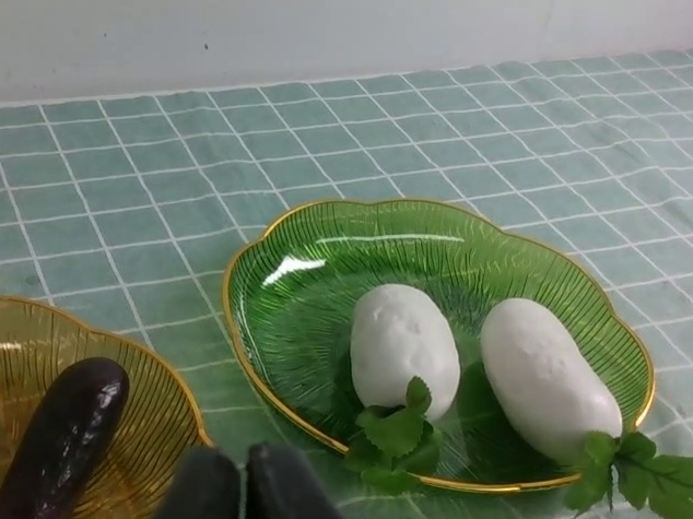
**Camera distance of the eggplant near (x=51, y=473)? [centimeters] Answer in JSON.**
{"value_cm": 46.3}

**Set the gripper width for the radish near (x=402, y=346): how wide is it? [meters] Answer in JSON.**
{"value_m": 0.053}

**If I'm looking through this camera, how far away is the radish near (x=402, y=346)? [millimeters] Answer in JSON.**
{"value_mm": 518}

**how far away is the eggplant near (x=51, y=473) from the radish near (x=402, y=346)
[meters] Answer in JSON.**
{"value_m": 0.191}

